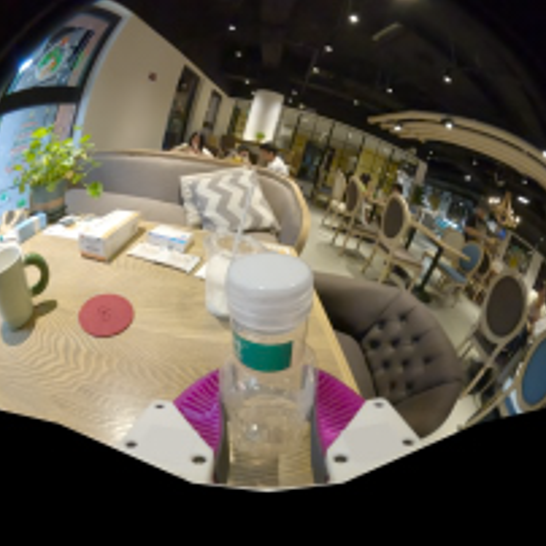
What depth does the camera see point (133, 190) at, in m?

Maybe 1.326 m.

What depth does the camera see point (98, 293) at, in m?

Maybe 0.297 m.

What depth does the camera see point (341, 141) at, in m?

Maybe 5.475 m.

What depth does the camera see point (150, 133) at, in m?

Maybe 2.440 m.

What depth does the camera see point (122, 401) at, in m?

Maybe 0.178 m.

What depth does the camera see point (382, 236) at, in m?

Maybe 2.279 m.

